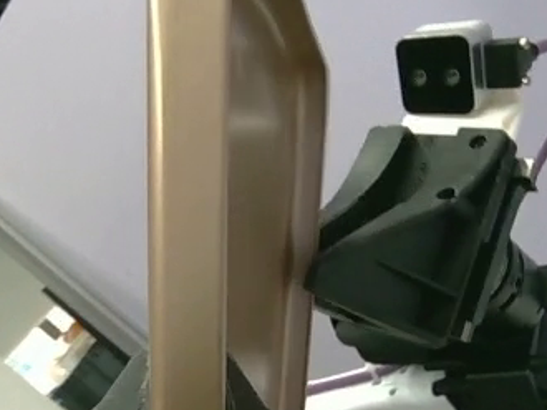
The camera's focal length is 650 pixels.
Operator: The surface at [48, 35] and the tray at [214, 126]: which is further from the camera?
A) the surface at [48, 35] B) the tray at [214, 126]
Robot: A)
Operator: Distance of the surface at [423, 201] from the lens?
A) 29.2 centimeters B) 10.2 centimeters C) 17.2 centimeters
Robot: A)
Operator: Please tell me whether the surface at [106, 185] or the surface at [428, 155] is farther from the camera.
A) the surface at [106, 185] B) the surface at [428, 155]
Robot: A)
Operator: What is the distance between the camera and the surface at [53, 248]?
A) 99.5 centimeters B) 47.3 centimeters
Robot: A)
